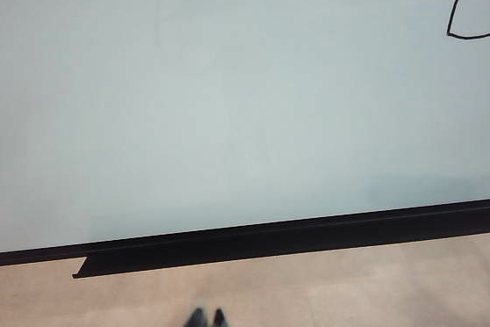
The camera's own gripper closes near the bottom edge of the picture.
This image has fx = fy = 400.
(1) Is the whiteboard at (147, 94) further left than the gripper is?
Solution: yes
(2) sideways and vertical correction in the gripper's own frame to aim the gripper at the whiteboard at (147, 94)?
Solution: left: 0.071 m and down: 0.025 m
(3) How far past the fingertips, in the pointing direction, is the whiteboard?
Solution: 0.240 m
